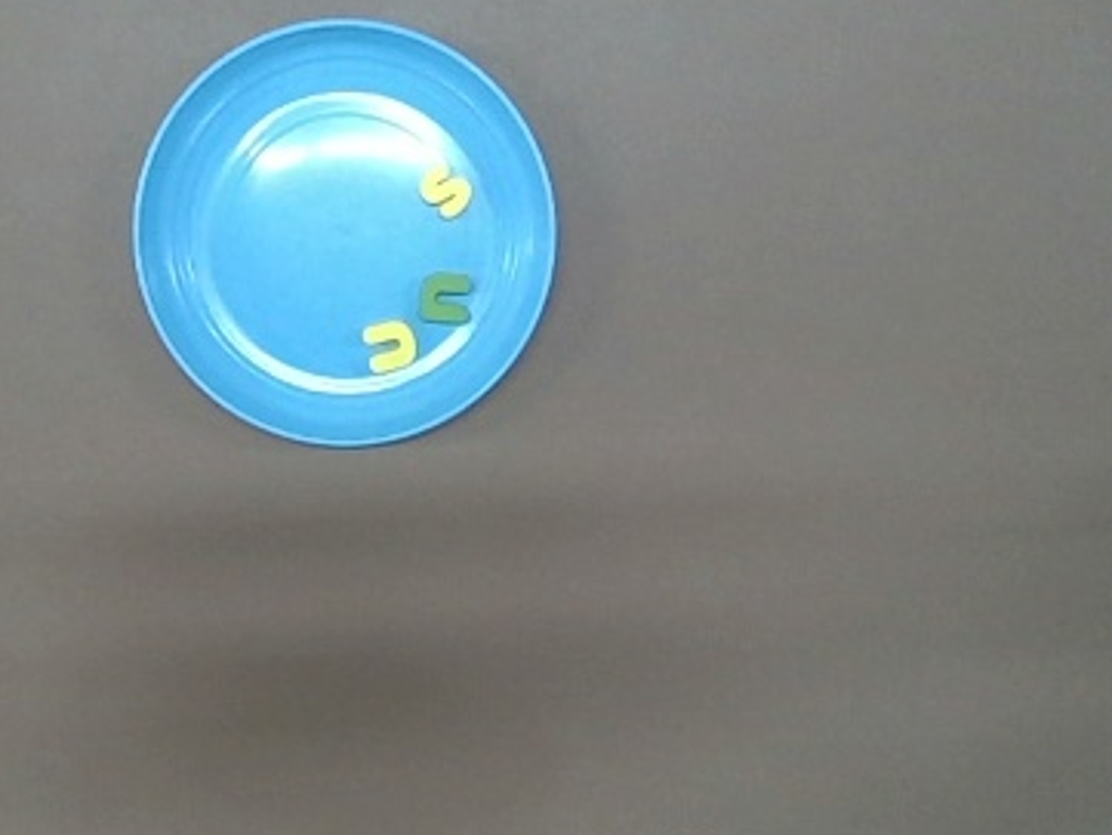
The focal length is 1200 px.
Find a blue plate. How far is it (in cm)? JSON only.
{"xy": [346, 201], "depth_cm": 57.2}
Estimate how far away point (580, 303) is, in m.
0.583
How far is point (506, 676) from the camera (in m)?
0.615
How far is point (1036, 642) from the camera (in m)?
0.608
